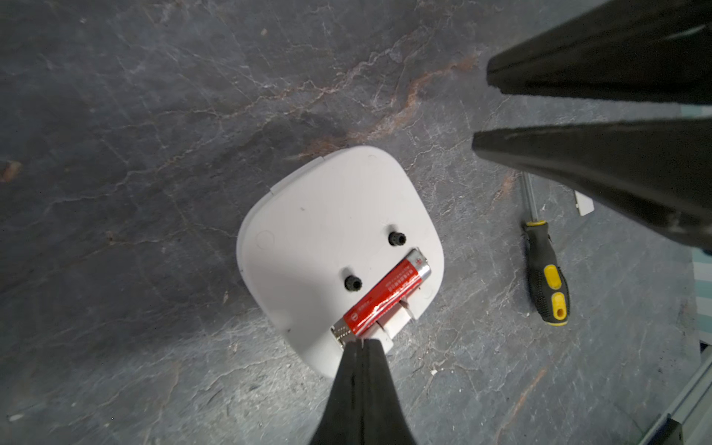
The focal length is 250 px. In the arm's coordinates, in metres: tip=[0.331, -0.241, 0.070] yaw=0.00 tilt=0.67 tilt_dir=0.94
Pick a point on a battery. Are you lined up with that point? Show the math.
Battery: at (409, 274)
Going straight down, the gripper lands at: (318, 312)
Error right in the picture: about 0.026 m
Error up in the picture: about 0.027 m
Picture right, in the arm's axes = (cos(yaw), sin(yaw)) = (cos(0.00), sin(0.00)) = (1.000, 0.000)
Picture up, in the arm's axes = (-sin(yaw), cos(yaw)) = (0.000, 1.000)
Move = error right * picture right + error up * picture up = 0.026 * (1.000, 0.000) + 0.027 * (0.000, 1.000) = (0.026, 0.027) m
Goal = tip + move = (0.331, -0.241) + (0.026, 0.027) = (0.357, -0.214) m
Length of the move = sqrt(0.026^2 + 0.027^2) = 0.037 m
Lined up (within 0.02 m)? 0.037 >= 0.02, so no
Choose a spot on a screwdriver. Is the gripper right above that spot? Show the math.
Screwdriver: at (547, 284)
Going straight down, the gripper lands at: (318, 312)
Error right in the picture: about 0.190 m
Error up in the picture: about 0.002 m
Picture right, in the arm's axes = (cos(yaw), sin(yaw)) = (cos(0.00), sin(0.00)) = (1.000, 0.000)
Picture up, in the arm's axes = (-sin(yaw), cos(yaw)) = (0.000, 1.000)
Move = error right * picture right + error up * picture up = 0.190 * (1.000, 0.000) + 0.002 * (0.000, 1.000) = (0.190, 0.002) m
Goal = tip + move = (0.331, -0.241) + (0.190, 0.002) = (0.521, -0.239) m
Length of the move = sqrt(0.190^2 + 0.002^2) = 0.190 m
Lined up (within 0.02 m)? 0.190 >= 0.02, so no
